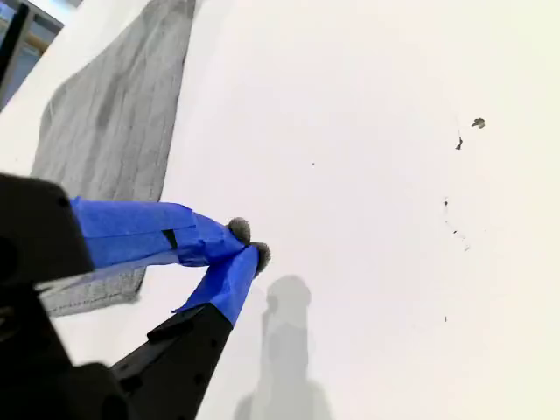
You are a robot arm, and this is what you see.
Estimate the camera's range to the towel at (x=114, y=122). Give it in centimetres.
Approximately 36.1 centimetres.

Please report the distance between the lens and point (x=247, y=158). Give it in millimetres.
Close to 211 millimetres.

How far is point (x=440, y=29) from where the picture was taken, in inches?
About 6.1 inches from the camera.

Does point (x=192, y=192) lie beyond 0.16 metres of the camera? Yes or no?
Yes.

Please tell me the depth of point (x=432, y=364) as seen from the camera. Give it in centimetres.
That's 11.7 centimetres.

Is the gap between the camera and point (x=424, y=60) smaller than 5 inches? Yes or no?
No.

